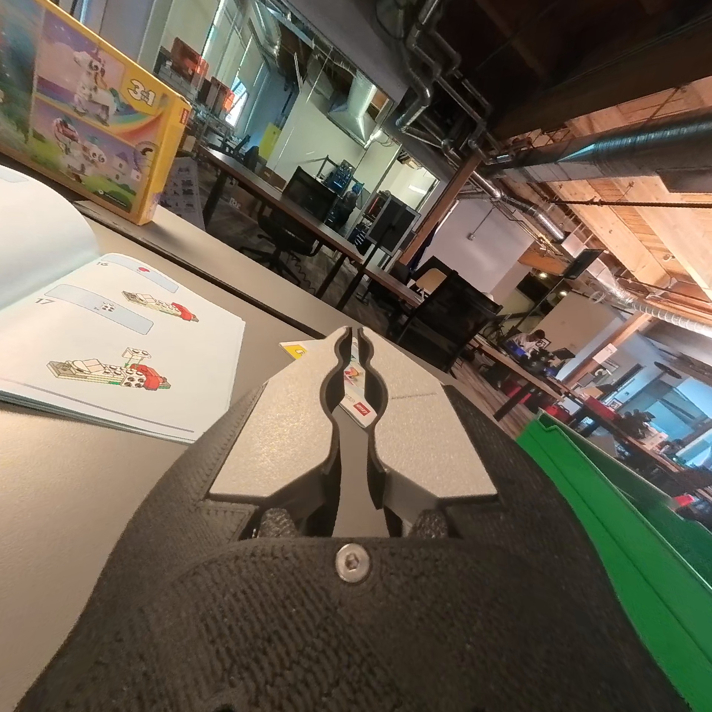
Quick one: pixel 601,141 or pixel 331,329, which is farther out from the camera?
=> Pixel 601,141
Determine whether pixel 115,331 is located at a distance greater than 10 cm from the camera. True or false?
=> True
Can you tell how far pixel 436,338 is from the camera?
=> 212.5 cm
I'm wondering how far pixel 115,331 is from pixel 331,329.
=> 28.3 cm
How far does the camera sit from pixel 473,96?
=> 406.4 cm
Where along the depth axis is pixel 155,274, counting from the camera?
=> 26.9 cm
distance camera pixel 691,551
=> 30.7 cm
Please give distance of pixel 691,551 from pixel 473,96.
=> 544.1 cm
